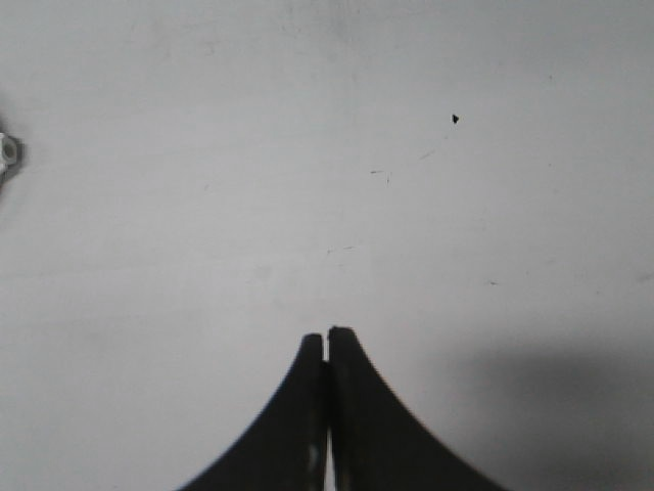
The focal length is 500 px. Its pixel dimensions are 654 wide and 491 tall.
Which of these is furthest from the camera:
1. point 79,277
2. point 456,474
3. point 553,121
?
point 79,277

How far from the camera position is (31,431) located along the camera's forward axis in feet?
1.016

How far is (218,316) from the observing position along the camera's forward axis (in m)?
0.306

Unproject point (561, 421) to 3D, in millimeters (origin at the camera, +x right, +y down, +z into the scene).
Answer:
(126, 100, 270)

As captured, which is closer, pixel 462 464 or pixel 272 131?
pixel 462 464

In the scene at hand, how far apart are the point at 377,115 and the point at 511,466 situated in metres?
0.213

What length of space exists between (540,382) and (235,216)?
0.200 m

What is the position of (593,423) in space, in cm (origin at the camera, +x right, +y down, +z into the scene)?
(14.2, 10.0, 26.8)

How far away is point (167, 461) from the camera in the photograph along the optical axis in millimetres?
295

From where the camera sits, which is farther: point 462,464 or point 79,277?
point 79,277

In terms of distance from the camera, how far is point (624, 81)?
0.978 ft

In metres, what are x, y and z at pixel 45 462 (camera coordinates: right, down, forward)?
(-0.167, 0.138, 0.305)

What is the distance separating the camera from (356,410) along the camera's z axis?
0.080 meters

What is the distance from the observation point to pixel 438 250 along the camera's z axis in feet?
0.966

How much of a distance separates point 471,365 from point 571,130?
0.487ft

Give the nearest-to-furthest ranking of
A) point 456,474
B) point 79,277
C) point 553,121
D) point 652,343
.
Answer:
1. point 456,474
2. point 652,343
3. point 553,121
4. point 79,277

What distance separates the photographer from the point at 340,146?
0.315m

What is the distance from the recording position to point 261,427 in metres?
0.076

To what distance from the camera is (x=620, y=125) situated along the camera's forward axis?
0.963 feet

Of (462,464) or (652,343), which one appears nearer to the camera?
(462,464)

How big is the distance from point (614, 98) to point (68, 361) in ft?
1.195

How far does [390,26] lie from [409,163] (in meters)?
0.092

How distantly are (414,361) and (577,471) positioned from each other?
9.8 centimetres
